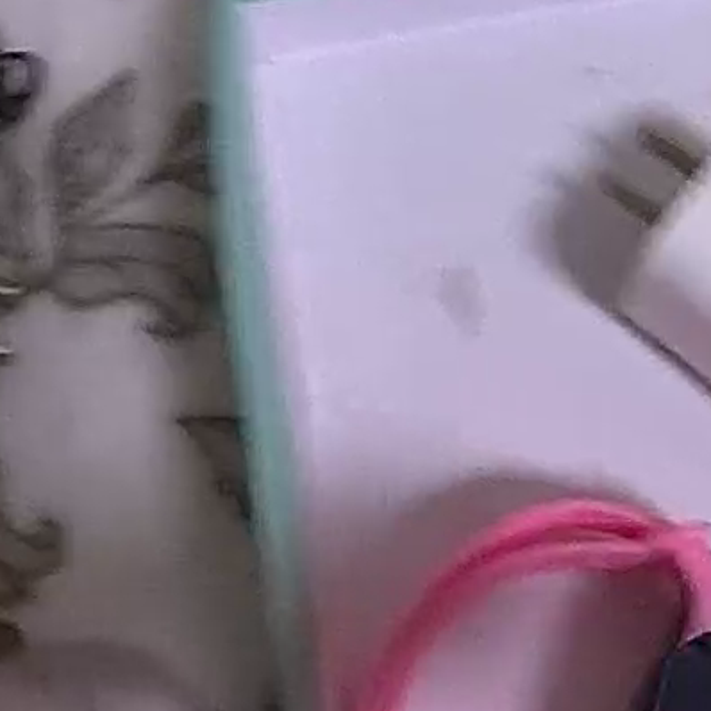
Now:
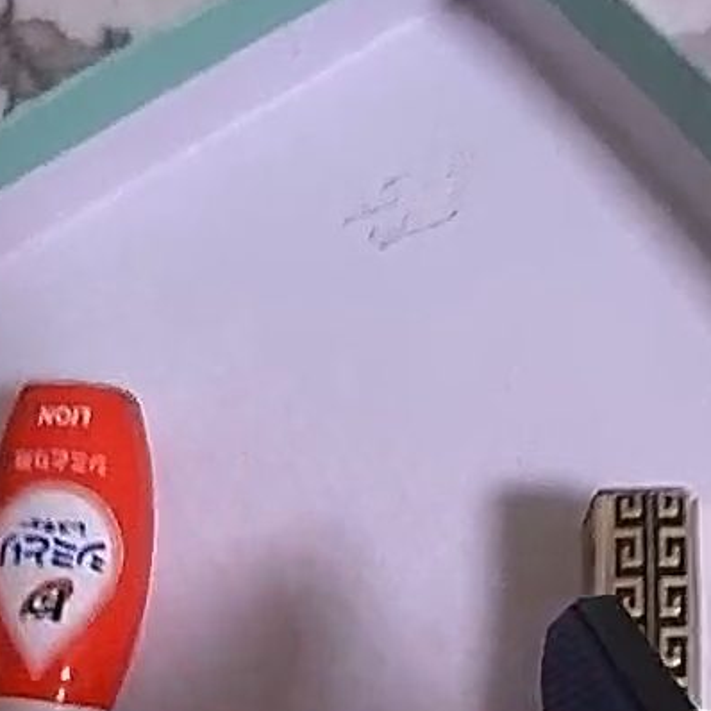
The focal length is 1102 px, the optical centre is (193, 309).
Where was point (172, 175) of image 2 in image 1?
out of view
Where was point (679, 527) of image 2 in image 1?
out of view
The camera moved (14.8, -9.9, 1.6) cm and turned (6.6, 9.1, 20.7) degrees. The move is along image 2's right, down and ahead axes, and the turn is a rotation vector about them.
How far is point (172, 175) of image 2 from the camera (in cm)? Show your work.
Match in image 1: out of view, so can't triangulate
Depth ~ 21.7 cm
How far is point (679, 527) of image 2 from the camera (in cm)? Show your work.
Match in image 1: out of view, so can't triangulate
Depth ~ 14.6 cm
